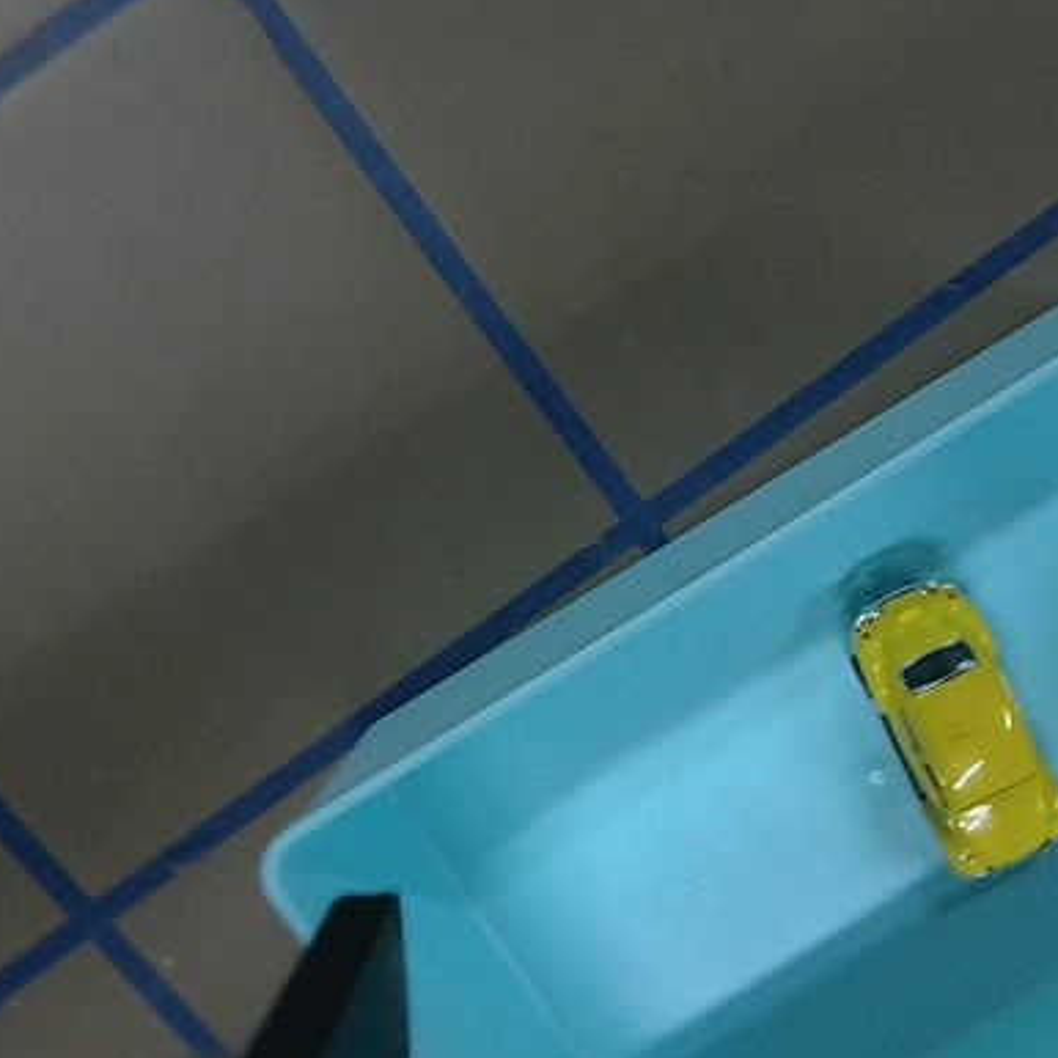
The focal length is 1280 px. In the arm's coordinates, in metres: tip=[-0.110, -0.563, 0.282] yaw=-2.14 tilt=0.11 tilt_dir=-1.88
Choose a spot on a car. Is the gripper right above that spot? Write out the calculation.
Car: pixel (924, 660)
Where the gripper would land: (662, 606)
Offset right in the picture ≈ 0.090 m
Offset up in the picture ≈ -0.034 m
Picture right, in the arm's axes = (cos(yaw), sin(yaw)) = (cos(-2.14), sin(-2.14)) = (-0.539, -0.842)
Picture up, in the arm's axes = (-sin(yaw), cos(yaw)) = (0.842, -0.539)
Move = offset right × picture right + offset up × picture up = 0.090 × (-0.539, -0.842) + (-0.034) × (0.842, -0.539) = (-0.077, -0.057) m
Goal = tip + move = (-0.110, -0.563) + (-0.077, -0.057) = (-0.187, -0.620) m
Length of the move = √((-0.077)² + (-0.057)²) = 0.096 m
Lined up (within 0.02 m)? 0.096 ≥ 0.02, so no
